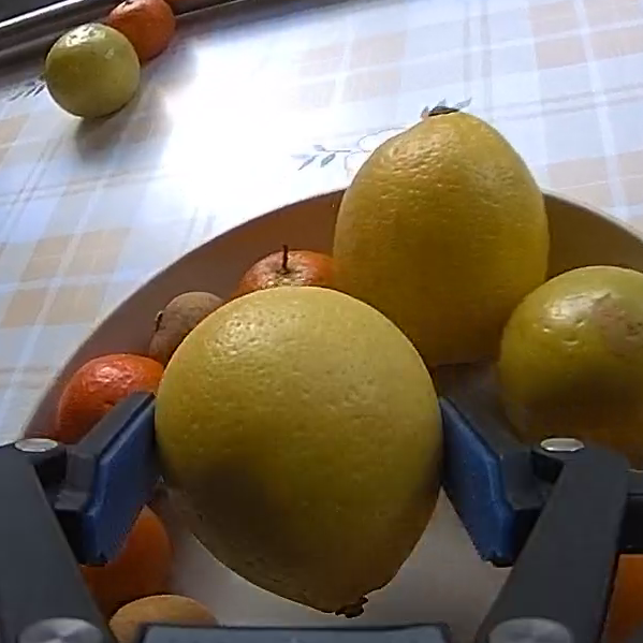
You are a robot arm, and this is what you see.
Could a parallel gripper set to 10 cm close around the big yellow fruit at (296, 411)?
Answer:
Yes.
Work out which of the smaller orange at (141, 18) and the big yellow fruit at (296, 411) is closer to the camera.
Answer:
The big yellow fruit is closer to the camera.
